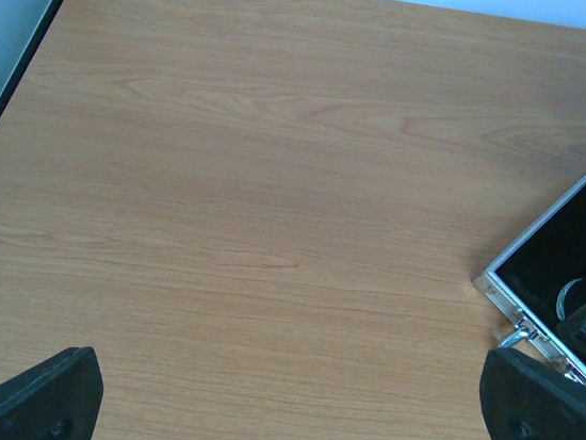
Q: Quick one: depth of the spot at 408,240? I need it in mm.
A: Approximately 397 millimeters.
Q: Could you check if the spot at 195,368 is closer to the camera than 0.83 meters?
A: Yes.
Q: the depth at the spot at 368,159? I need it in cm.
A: Approximately 43.2 centimeters.
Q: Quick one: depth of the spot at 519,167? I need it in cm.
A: Approximately 44.2 centimeters.
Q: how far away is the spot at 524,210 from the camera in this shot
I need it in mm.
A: Approximately 420 millimeters.
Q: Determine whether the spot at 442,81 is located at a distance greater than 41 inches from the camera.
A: No.
